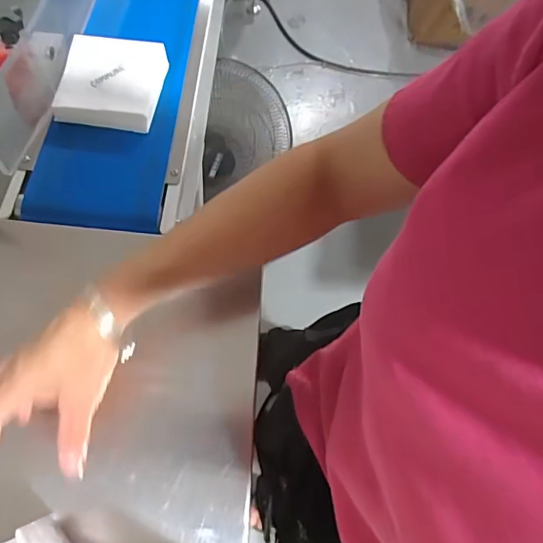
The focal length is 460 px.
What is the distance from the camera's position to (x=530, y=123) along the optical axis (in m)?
0.201

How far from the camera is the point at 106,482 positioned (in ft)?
2.619

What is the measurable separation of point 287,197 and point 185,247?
0.299 ft

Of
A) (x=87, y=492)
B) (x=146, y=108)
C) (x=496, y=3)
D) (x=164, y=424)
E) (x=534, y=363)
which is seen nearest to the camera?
(x=534, y=363)

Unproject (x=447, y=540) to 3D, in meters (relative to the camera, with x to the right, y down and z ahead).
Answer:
(0.069, 0.109, 0.225)

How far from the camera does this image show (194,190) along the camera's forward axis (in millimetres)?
736

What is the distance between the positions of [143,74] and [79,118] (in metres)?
0.097

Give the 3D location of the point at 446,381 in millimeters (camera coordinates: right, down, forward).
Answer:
(72, 44, 221)

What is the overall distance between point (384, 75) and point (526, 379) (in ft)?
5.952

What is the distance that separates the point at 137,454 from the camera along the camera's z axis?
838 millimetres

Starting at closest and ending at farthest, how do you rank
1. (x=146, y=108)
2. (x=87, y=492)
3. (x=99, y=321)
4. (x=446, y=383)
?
(x=446, y=383), (x=99, y=321), (x=146, y=108), (x=87, y=492)

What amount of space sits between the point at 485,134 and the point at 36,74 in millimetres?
497

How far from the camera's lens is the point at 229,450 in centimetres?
88.2

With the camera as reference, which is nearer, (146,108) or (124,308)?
(124,308)

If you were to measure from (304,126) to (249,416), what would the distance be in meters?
1.105

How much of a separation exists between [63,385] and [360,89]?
166.5 cm

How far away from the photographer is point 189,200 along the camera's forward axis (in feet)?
2.406

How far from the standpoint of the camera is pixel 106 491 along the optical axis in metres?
0.792

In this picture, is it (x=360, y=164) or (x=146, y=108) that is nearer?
(x=360, y=164)

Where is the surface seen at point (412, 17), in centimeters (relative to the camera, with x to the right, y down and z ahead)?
(52.7, -98.5, 176.7)

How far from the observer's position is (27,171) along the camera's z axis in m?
0.495

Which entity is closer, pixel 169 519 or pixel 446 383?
pixel 446 383

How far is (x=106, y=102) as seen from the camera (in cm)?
51.3
